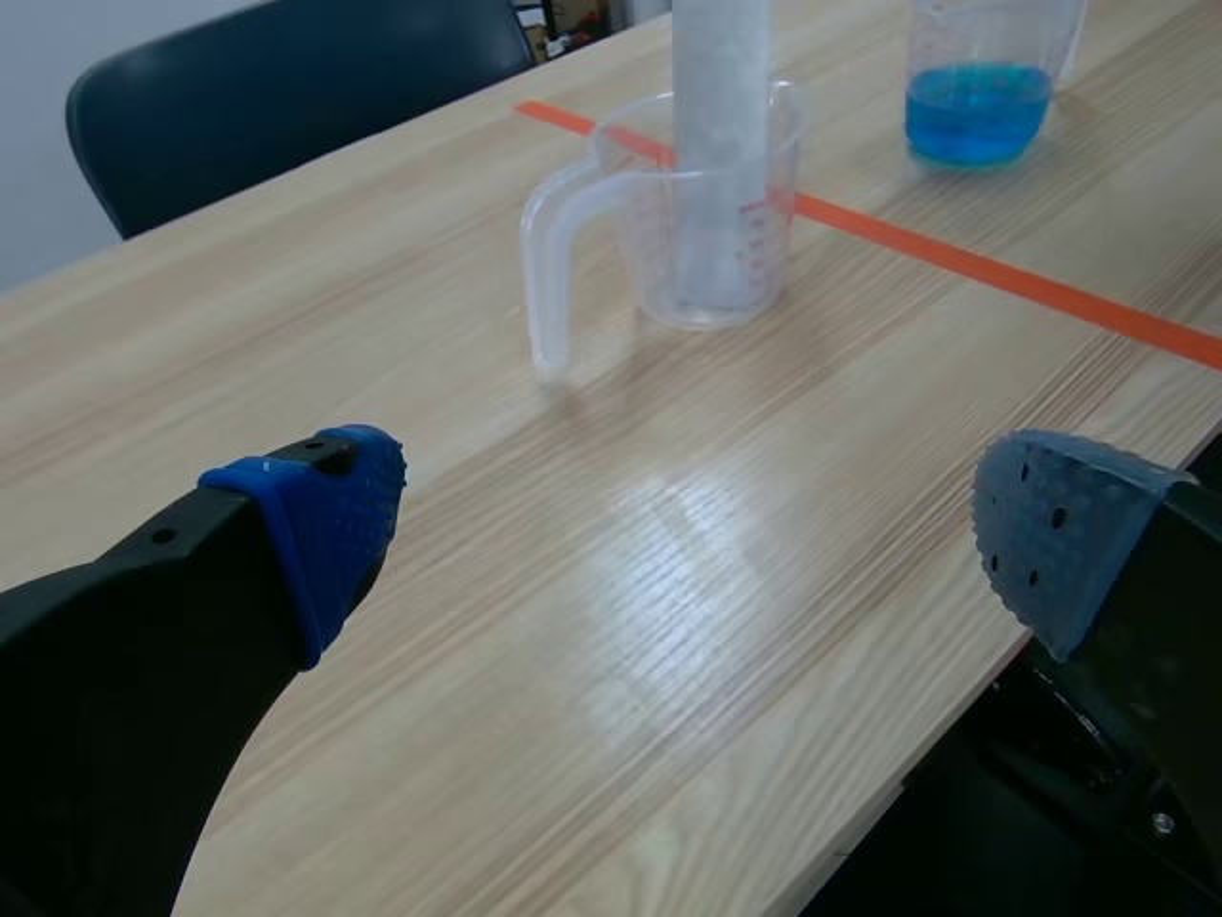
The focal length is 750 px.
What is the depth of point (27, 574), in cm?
30.9
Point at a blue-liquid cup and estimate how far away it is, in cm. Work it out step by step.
Pixel: (986, 58)
Edges: (909, 78), (1054, 85)
Apparent span = √((1054 - 909)² + (85 - 78)²) = 145 px
Real span ≈ 7.7 cm
Depth = focal length · real span / apparent span = 750 · 7.7 / 145 = 39.8 cm
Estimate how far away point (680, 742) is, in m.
0.222
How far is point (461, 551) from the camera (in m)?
0.286
